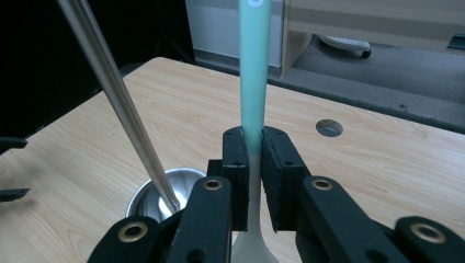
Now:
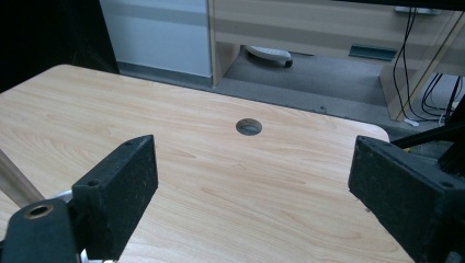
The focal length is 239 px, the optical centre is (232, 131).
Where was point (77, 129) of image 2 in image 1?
[174, 117]
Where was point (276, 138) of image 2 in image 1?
[358, 142]
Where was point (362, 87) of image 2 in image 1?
[459, 84]
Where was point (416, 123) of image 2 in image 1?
out of view
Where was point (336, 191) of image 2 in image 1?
[422, 205]
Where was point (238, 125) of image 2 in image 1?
[318, 125]
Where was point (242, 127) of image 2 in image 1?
[322, 127]
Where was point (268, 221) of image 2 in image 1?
hidden
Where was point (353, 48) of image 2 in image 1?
[455, 39]
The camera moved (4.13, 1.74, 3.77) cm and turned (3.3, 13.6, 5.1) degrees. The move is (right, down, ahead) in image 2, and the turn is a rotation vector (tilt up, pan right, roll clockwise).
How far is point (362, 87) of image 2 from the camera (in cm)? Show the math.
In image 1: (459, 84)
Lens distortion: small
With the camera's turn undone = (459, 84) rotated by (-3.3, -13.6, -5.1) degrees = (365, 90)
Shift in x = 365 - 362 = 3 px, too small to triangulate
Estimated depth ≈ 172.1 cm
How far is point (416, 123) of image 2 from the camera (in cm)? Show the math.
In image 1: out of view, so can't triangulate
Estimated depth ≈ 142.0 cm
